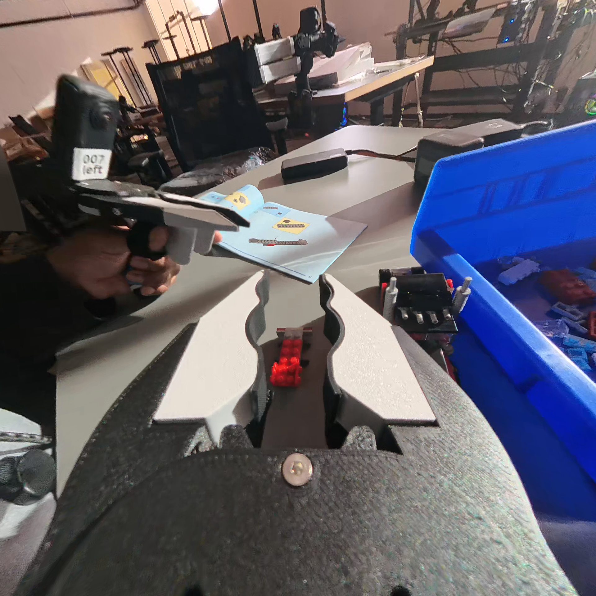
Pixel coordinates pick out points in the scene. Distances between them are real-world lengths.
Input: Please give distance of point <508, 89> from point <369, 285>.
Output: Around 3054 millimetres.
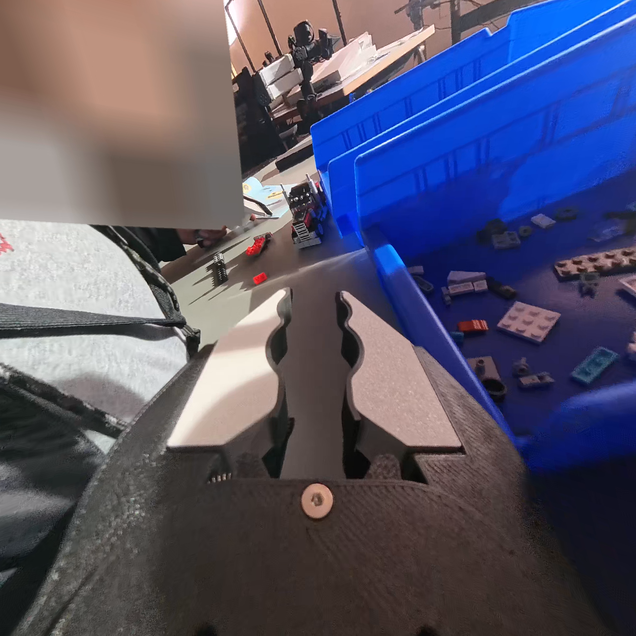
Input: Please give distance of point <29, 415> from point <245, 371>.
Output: Around 118 millimetres.
